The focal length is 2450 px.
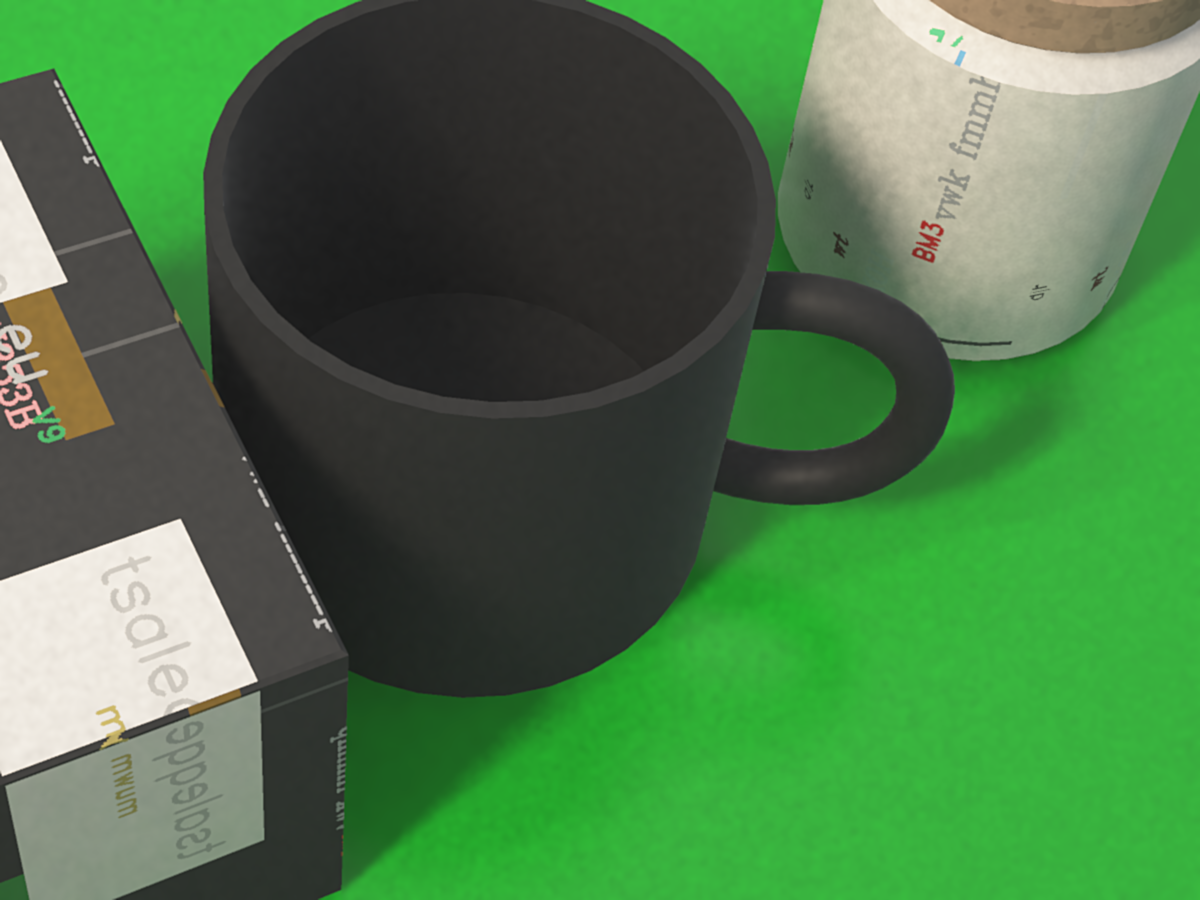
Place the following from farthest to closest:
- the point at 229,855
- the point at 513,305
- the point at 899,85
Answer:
the point at 513,305, the point at 899,85, the point at 229,855

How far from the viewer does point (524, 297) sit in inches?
18.92

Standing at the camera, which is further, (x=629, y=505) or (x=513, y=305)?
(x=513, y=305)

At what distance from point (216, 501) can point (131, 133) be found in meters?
0.166

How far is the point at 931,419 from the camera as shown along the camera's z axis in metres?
0.416

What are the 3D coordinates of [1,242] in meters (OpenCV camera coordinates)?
(-0.093, -0.032, 0.382)

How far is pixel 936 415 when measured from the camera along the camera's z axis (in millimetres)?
415

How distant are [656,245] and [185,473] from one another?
120 millimetres

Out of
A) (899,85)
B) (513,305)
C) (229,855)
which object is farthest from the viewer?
(513,305)

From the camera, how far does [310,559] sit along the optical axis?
0.413 metres

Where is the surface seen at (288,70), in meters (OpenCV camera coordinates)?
(-0.052, -0.063, 0.406)

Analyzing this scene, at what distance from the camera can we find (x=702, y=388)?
1.265ft

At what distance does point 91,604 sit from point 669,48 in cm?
14.0

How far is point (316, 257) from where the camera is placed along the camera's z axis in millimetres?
454

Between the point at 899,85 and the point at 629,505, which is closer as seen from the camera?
the point at 629,505

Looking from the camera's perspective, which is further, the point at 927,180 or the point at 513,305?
the point at 513,305

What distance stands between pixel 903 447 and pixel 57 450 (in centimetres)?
14.6

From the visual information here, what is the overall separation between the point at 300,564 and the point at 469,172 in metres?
0.121

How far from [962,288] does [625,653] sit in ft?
0.313

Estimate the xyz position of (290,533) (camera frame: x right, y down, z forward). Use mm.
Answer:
(-52, 14, 411)

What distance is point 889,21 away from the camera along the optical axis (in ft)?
1.401

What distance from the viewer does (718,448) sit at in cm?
41.9

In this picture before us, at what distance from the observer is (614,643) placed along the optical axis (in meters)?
0.437
